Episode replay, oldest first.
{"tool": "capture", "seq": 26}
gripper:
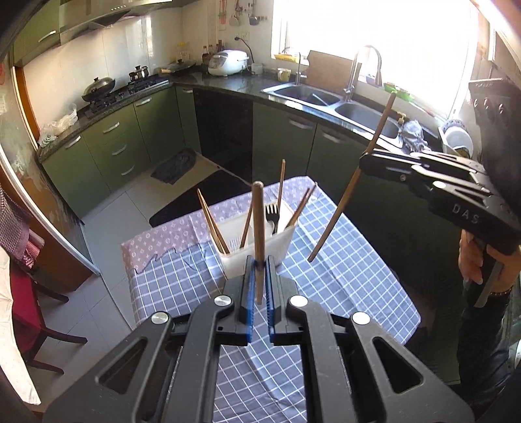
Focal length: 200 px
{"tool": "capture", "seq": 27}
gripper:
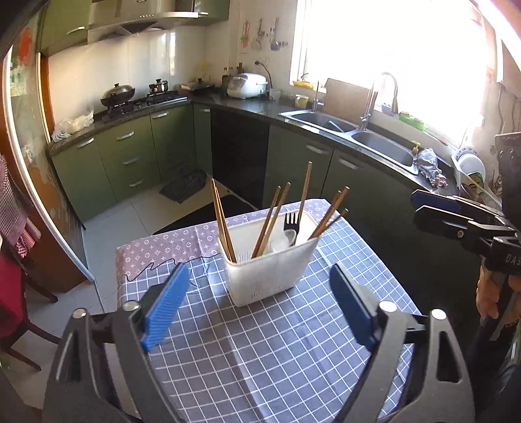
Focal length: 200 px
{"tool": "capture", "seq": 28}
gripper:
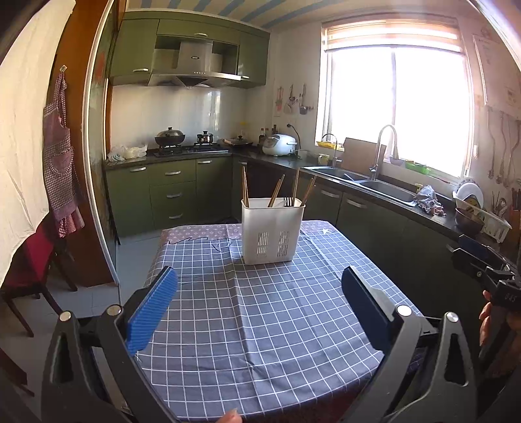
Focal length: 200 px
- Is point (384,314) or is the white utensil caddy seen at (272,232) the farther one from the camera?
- the white utensil caddy seen at (272,232)
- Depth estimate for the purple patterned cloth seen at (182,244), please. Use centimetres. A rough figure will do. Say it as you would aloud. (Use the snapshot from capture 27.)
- forty-four centimetres
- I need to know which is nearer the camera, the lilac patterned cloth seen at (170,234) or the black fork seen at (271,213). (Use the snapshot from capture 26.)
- the black fork
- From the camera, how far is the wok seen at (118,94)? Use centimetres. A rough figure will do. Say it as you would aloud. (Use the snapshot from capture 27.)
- one hundred six centimetres
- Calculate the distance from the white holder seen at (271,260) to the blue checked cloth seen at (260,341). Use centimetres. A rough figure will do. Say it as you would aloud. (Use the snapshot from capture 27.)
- sixteen centimetres
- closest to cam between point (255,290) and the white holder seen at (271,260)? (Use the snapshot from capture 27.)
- the white holder seen at (271,260)
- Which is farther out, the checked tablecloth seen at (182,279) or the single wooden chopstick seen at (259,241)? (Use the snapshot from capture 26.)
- the checked tablecloth
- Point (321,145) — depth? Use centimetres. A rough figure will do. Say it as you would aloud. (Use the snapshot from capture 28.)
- one hundred seventy-one centimetres
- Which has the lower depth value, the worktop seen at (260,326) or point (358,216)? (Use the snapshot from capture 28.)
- the worktop seen at (260,326)
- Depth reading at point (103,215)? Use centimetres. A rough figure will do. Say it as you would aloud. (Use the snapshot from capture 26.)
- one hundred thirty-nine centimetres
